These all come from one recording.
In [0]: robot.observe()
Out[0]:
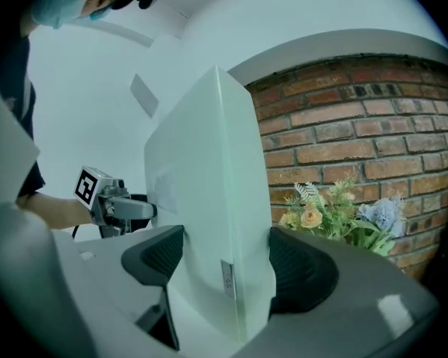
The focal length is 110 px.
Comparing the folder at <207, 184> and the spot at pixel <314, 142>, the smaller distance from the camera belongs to the folder at <207, 184>.
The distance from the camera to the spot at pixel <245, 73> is 272 millimetres.
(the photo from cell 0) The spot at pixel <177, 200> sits 97 millimetres from the camera.
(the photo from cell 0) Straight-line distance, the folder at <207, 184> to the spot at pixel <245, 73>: 400 millimetres.
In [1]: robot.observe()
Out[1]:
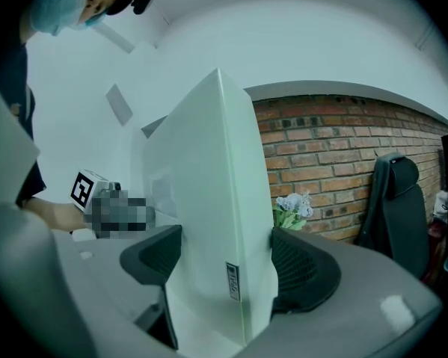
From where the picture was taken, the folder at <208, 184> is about 70 millimetres away.
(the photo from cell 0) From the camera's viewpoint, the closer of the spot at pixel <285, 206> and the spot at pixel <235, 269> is the spot at pixel <235, 269>.
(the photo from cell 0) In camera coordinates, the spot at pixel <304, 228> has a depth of 193 millimetres.
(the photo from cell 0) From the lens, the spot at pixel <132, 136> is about 479 millimetres away.
